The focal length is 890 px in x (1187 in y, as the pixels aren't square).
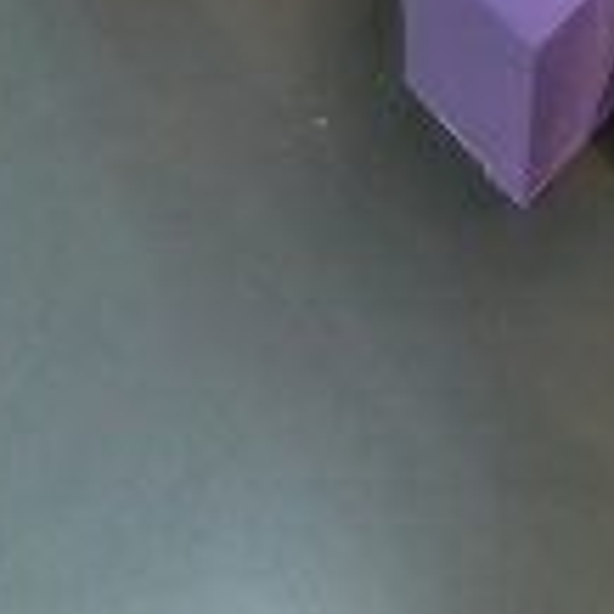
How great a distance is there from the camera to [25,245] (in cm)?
15.8

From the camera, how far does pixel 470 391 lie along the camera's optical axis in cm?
13.6

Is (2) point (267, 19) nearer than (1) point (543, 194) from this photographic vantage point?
No

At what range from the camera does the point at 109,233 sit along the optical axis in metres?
0.156

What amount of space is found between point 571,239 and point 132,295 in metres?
0.073

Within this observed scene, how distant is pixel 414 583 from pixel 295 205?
0.053m

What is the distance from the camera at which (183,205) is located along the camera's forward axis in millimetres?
156

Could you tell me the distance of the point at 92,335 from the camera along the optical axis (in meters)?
0.149

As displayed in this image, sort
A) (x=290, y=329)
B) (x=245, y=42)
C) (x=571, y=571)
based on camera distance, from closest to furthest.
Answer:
(x=571, y=571) → (x=290, y=329) → (x=245, y=42)

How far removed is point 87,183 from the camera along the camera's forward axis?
16.1cm

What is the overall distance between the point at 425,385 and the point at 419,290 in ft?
0.043

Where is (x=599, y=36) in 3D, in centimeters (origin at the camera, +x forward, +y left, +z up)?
(13.4, -4.7, 3.2)

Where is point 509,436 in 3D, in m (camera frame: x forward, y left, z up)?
(0.132, -0.031, -0.015)

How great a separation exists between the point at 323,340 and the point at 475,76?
0.132 feet

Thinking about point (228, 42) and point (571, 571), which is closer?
point (571, 571)

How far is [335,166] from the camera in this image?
6.11 inches

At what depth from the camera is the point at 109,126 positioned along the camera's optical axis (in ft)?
0.543

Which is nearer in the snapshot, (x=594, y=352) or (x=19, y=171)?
(x=594, y=352)

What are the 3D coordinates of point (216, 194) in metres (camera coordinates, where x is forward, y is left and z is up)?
(0.157, 0.015, 0.015)

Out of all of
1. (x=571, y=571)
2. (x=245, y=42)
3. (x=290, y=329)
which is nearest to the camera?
(x=571, y=571)

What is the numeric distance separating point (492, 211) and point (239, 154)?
4.6 cm

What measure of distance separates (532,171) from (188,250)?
2.29 inches

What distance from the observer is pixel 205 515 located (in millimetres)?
135
